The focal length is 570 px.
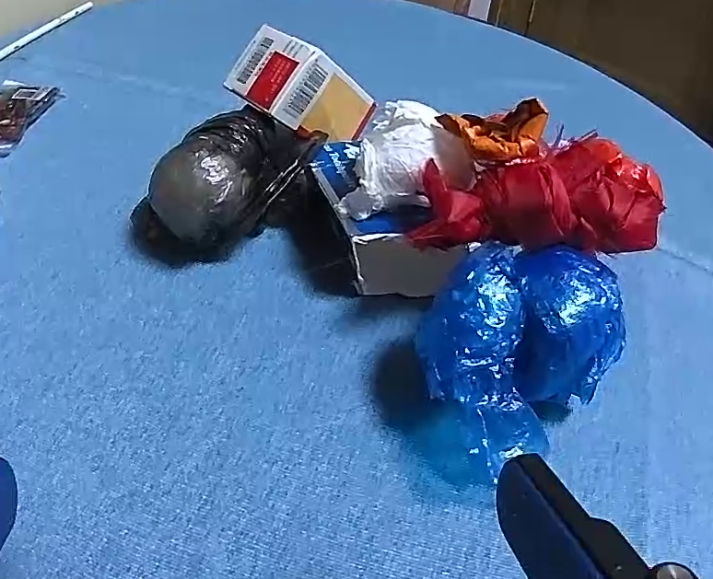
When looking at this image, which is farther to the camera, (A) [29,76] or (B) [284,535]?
(A) [29,76]

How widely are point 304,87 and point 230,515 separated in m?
0.22

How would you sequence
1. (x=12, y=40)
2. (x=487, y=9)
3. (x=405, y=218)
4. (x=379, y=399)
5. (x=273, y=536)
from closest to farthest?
(x=273, y=536)
(x=379, y=399)
(x=405, y=218)
(x=12, y=40)
(x=487, y=9)

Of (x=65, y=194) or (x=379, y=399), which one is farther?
(x=65, y=194)

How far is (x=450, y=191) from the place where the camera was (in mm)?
232

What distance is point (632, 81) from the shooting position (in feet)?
7.66

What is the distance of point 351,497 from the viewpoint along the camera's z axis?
0.648 feet

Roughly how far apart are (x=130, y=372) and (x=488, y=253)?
0.15 metres

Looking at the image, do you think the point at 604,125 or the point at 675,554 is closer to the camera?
the point at 675,554

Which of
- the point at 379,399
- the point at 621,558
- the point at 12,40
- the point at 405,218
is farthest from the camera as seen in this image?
the point at 12,40

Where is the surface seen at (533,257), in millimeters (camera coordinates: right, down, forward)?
(73, -13, 223)

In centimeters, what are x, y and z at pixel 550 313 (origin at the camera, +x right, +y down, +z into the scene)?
(7.4, 0.9, 20.6)

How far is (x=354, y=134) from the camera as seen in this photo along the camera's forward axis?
1.159 ft

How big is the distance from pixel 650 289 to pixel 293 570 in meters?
0.27

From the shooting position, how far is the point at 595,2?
2.17 metres

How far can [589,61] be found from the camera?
236.0cm

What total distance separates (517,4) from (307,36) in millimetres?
2205

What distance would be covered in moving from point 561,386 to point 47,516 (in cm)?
20.1

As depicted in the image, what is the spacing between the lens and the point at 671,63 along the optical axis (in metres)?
2.19

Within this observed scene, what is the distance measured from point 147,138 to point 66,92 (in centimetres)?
11.4

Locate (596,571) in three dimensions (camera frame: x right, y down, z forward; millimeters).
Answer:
(39, 43, 75)

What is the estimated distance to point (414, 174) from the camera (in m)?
0.25

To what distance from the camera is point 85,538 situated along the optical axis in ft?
0.54
